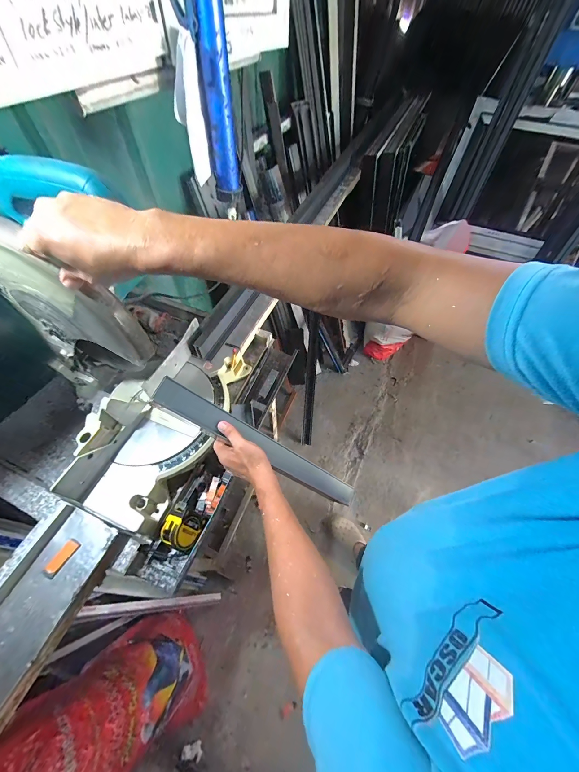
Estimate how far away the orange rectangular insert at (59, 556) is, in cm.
48.8
